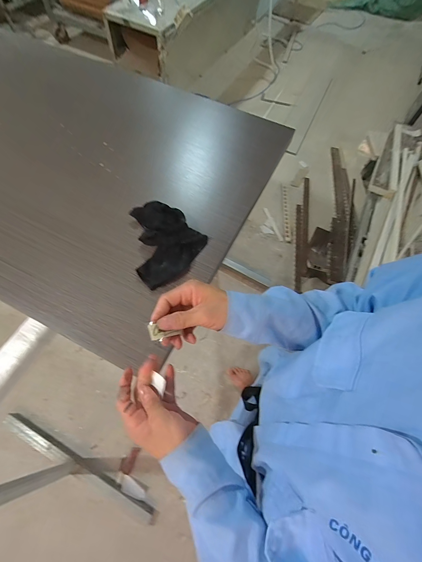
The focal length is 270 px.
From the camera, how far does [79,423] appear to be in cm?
126.8

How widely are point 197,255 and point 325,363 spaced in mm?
342

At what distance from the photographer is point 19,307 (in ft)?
1.663

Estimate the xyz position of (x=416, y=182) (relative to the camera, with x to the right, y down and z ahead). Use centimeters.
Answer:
(130.3, -62.2, 169.1)

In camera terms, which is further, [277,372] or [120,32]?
[120,32]

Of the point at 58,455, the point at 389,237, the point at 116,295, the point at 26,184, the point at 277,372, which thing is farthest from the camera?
the point at 389,237

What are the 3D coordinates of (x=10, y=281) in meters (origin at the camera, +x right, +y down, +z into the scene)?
(-0.395, 0.001, 0.526)

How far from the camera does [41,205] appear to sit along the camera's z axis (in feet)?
2.096

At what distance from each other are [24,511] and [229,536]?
127.7 centimetres

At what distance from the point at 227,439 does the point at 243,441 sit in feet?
0.333

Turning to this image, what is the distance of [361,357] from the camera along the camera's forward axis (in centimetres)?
29.4

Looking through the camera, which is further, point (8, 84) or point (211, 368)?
point (211, 368)

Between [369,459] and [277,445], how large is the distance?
0.445 feet

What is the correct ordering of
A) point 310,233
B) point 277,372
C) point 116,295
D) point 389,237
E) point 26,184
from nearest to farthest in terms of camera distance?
point 277,372, point 116,295, point 26,184, point 389,237, point 310,233

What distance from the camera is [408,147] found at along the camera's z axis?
1.842 metres

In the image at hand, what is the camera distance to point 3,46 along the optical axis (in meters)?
0.907

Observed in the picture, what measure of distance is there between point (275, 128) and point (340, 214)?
140.0 centimetres

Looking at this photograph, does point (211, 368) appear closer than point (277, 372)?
No

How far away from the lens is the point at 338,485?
226 millimetres

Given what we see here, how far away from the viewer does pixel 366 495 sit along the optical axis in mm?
206

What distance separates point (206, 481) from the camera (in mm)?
312

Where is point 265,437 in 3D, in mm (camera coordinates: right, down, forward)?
(76, 219, 371)

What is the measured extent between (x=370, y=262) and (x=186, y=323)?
4.924 feet
